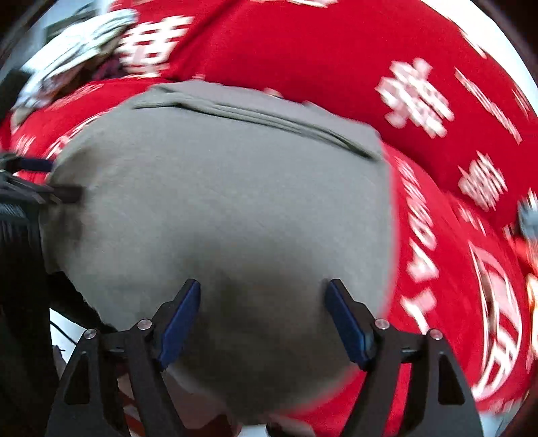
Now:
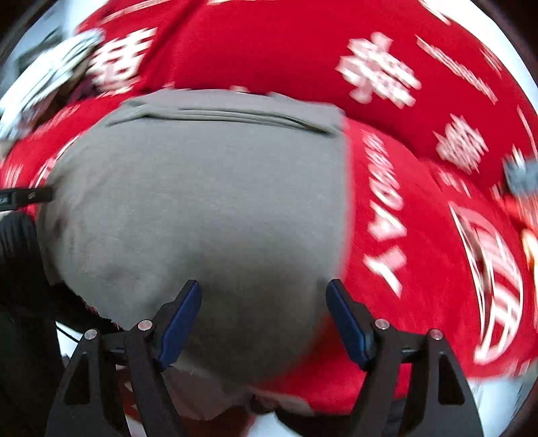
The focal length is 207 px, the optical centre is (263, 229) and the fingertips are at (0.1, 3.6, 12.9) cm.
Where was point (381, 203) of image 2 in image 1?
[419, 242]
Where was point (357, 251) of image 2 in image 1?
[397, 293]
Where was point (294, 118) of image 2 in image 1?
[339, 135]
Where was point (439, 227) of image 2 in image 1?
[461, 268]
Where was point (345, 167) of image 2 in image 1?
[390, 199]
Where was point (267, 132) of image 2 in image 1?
[308, 145]
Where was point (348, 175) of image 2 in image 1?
[393, 210]
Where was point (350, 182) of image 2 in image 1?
[395, 217]
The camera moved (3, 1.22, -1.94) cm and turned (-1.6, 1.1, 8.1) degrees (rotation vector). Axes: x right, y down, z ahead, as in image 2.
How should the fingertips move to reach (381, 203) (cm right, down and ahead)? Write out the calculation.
Match in image 1: (419, 242)
Lens distortion: too large to triangulate
Depth by eye ≈ 18.5 cm
Right of the camera ≈ 11.9 cm
Down from the camera ≈ -2.7 cm
Offset = (right, down, depth) - fingertips = (11.9, -2.7, 18.5) - (0.1, 3.6, 12.9) = (11.8, -6.3, 5.6) cm
Would closing now pinch that exact spot? no
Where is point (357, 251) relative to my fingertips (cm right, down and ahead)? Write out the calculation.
Match in image 1: (397, 293)
Lens distortion: too large to triangulate
Depth by eye ≈ 15.1 cm
Right of the camera ≈ 7.4 cm
Down from the camera ≈ 1.8 cm
Offset = (right, down, depth) - fingertips = (7.4, 1.8, 15.1) - (0.1, 3.6, 12.9) = (7.3, -1.8, 2.2) cm
Would closing now pinch that exact spot? no
